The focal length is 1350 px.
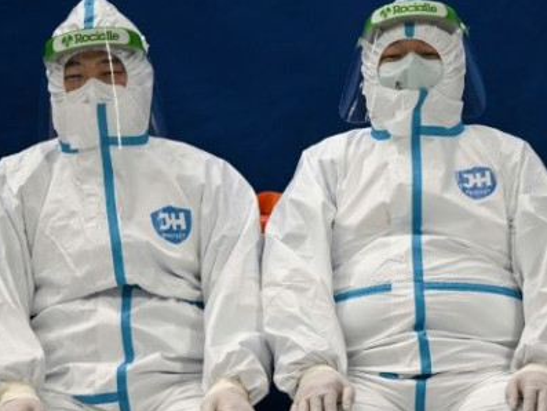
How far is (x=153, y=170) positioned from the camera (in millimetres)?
3900

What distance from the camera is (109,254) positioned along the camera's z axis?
3.73 metres

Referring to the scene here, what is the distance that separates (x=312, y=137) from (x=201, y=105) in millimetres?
413

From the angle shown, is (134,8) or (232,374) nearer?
(232,374)

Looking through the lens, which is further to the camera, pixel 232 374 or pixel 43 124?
pixel 43 124

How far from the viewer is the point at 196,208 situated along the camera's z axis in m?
3.88

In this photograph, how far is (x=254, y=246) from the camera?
3.80 m

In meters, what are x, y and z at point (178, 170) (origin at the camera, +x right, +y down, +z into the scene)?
(-0.28, -0.10, 3.91)

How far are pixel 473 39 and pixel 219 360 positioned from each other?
185 centimetres

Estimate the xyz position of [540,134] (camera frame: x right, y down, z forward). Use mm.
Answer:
(959, -254, 4805)

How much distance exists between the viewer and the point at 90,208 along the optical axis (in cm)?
382

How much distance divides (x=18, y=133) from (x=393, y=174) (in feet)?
5.20

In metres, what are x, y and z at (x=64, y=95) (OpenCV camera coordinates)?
(-0.61, -0.32, 3.93)

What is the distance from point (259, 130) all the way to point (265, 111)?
7 cm

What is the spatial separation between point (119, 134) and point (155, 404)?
0.82m

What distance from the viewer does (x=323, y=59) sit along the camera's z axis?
4.84 m

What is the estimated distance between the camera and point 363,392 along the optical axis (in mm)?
3509

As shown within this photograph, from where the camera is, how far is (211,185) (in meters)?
3.90

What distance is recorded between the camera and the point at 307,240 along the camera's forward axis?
3768 millimetres

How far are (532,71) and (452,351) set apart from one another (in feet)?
5.23

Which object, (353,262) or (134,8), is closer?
(353,262)
